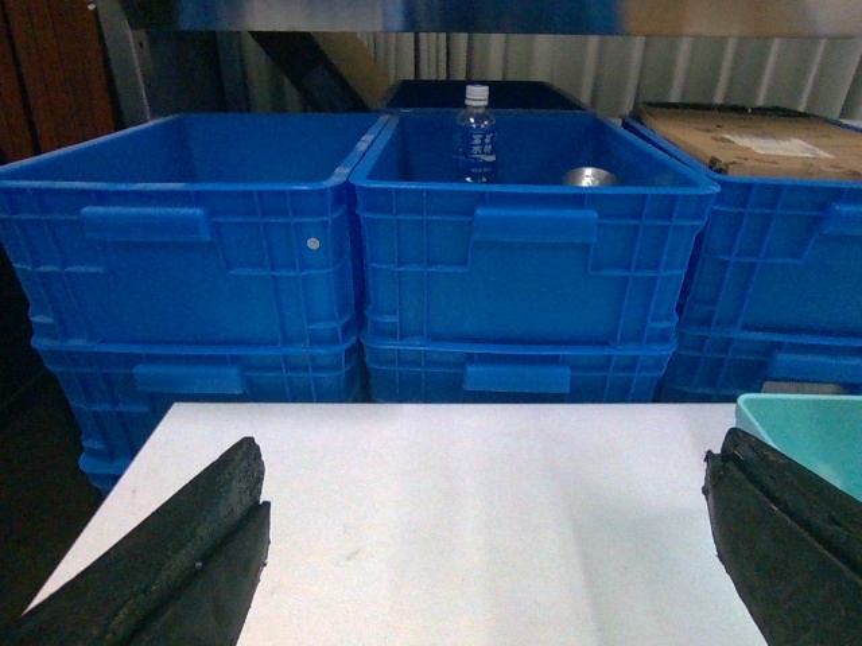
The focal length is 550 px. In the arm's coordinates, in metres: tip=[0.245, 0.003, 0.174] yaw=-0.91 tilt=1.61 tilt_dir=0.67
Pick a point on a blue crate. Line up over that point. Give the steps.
Blue crate: pixel (525, 259)
Spot straight below the gripper: below the image
Gap right in the image: about 0.066 m
Gap up in the image: about 0.383 m
Image right, in the arm's axes = (cos(yaw), sin(yaw)) = (cos(-0.91), sin(-0.91)) = (0.614, -0.790)
Image up, in the arm's axes = (-sin(yaw), cos(yaw)) = (0.790, 0.614)
Move = gap right * image right + gap up * image up = 0.066 * (0.614, -0.790) + 0.383 * (0.790, 0.614) = (0.343, 0.183) m
Goal = tip + move = (0.245, 0.003) + (0.343, 0.183) = (0.588, 0.186) m
Length of the move = sqrt(0.343^2 + 0.183^2) = 0.389 m
Lined up already (within 0.02 m)? 0.389 >= 0.02, so no
